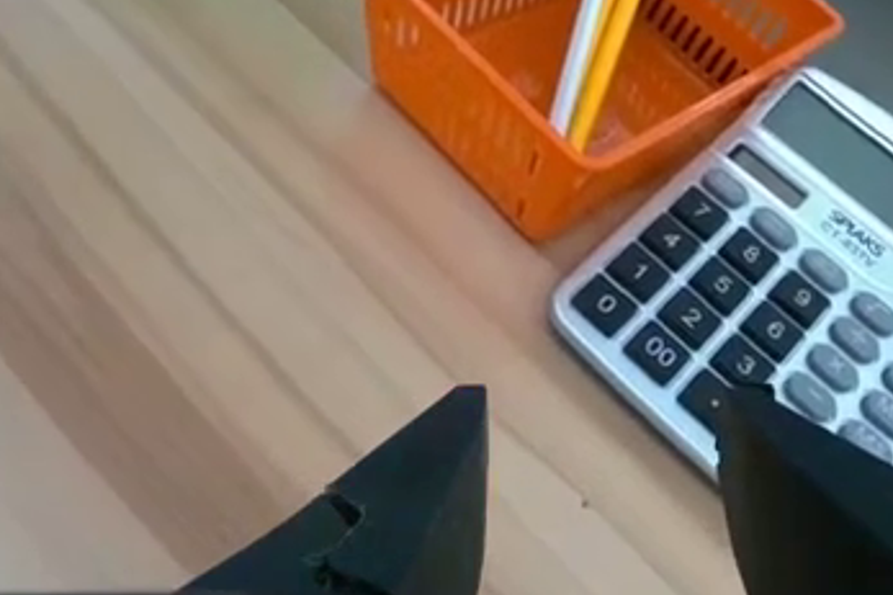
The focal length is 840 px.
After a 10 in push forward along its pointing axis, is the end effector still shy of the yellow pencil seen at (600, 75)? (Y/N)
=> N
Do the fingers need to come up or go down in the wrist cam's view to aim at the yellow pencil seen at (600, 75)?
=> Shift up, then it points at the yellow pencil seen at (600, 75).
